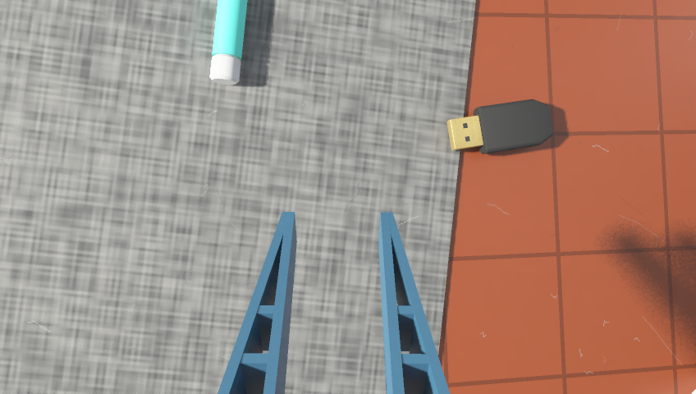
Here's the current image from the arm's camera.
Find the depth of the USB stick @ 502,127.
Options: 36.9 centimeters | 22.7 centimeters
22.7 centimeters
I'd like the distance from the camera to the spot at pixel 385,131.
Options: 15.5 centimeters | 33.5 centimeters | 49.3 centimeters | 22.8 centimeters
22.8 centimeters
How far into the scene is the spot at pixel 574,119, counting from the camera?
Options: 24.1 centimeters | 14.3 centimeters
24.1 centimeters
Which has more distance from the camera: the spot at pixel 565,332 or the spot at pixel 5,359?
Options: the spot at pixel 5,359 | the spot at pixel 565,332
the spot at pixel 565,332
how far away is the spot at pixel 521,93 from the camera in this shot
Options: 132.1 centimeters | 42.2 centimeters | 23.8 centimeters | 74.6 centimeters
23.8 centimeters
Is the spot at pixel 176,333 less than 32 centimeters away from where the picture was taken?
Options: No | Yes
Yes
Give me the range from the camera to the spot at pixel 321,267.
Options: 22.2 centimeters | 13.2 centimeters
22.2 centimeters
